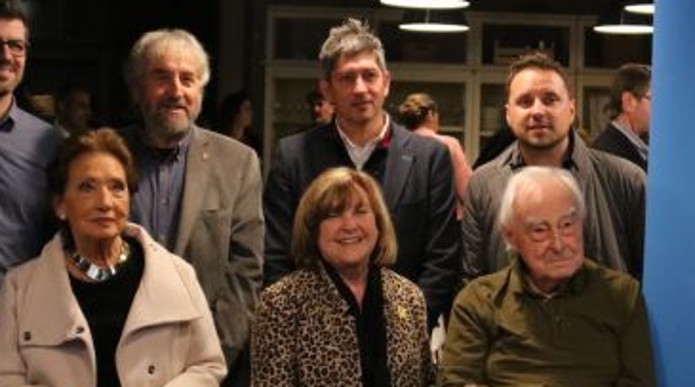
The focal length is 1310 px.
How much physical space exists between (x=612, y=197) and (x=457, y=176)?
1.56 m

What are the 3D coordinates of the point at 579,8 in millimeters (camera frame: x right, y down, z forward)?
(1826, -1453, 10193)

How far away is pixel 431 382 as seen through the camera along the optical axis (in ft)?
10.5

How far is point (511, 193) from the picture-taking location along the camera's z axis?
10.2 feet

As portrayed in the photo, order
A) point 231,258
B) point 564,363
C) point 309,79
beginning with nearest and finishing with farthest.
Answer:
1. point 564,363
2. point 231,258
3. point 309,79

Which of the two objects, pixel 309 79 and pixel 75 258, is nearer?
pixel 75 258

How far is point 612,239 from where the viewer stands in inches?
138

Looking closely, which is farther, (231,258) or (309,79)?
(309,79)

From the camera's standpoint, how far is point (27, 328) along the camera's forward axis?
3.14 meters

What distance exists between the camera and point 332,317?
3.11 meters

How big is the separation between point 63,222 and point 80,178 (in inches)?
7.2

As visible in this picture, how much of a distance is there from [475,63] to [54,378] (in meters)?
6.90

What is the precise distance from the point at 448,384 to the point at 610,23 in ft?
17.9

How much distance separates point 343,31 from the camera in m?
3.72

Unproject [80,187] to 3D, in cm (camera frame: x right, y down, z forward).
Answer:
(-64, -1, 320)

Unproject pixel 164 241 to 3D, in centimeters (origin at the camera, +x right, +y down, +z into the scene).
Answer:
(-49, 13, 354)

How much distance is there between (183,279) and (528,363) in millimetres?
879

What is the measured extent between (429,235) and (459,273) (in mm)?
138

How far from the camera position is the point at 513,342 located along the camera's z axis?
10.0ft

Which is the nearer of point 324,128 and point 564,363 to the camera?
point 564,363

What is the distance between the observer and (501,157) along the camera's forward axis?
372 cm

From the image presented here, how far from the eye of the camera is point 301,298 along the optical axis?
123 inches

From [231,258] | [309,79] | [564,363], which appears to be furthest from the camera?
[309,79]
